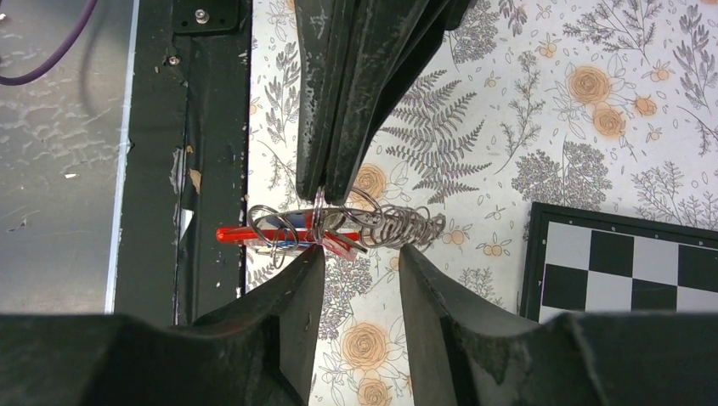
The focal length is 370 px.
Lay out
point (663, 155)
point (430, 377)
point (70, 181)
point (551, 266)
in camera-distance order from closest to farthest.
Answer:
point (430, 377)
point (551, 266)
point (663, 155)
point (70, 181)

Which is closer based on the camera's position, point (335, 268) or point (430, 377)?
point (430, 377)

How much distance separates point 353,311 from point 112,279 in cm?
22.9

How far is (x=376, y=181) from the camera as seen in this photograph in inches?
13.69

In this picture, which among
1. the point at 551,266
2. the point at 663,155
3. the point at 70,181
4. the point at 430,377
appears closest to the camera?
the point at 430,377

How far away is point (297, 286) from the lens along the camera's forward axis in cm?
9.7

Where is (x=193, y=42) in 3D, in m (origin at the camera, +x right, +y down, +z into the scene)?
(-0.173, -0.167, 0.385)

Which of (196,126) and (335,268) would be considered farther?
(196,126)

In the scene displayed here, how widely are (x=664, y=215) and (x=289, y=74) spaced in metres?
0.378

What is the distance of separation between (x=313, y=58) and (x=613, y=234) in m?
0.317

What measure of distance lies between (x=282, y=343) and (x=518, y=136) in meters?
0.334

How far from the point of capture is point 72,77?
1.267 ft

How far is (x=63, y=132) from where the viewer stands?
37.5cm

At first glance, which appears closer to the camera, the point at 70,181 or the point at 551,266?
the point at 551,266

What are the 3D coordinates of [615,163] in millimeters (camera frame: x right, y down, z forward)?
(239, -37, 337)

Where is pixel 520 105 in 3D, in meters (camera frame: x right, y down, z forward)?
(0.156, -0.094, 0.353)

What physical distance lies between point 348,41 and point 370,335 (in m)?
0.279

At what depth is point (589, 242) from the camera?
1.003 feet

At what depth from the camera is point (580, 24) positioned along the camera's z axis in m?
0.364

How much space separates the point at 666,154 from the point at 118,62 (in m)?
0.550

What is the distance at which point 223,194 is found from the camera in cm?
35.5

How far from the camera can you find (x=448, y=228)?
1.101 ft

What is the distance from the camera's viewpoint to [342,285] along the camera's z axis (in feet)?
1.091
